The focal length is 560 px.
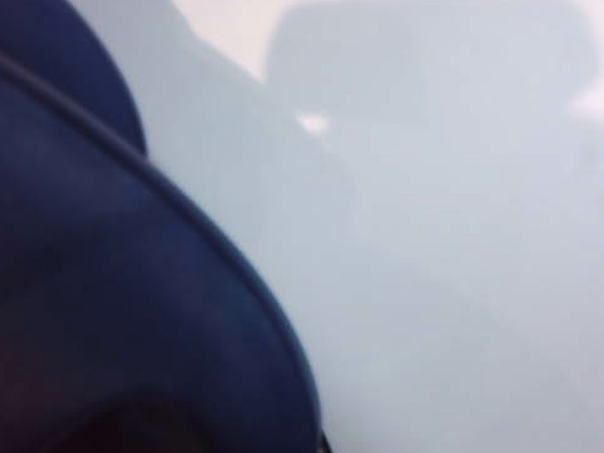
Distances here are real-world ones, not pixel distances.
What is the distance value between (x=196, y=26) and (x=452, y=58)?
75mm

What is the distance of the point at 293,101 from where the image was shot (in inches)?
6.33

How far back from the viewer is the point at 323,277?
157 millimetres

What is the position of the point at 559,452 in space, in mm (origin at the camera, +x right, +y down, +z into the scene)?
(65, 57, 141)

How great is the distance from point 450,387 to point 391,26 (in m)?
0.10

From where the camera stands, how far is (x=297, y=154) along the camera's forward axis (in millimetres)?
160

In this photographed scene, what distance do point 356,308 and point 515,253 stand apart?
1.75 inches

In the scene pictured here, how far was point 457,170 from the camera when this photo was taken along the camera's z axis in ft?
0.49

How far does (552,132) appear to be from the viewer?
0.14 m

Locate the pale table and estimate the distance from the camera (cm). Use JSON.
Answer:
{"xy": [483, 237], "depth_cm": 14.6}

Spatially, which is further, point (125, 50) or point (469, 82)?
point (125, 50)

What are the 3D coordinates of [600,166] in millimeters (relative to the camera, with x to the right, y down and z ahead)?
(75, -15, 139)

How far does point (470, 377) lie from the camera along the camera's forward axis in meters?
0.15

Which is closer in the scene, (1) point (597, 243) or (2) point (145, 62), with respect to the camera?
(1) point (597, 243)

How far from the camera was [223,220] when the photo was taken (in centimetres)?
16.5

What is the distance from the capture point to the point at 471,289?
0.482 ft

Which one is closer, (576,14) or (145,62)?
(576,14)

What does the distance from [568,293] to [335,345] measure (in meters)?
0.06
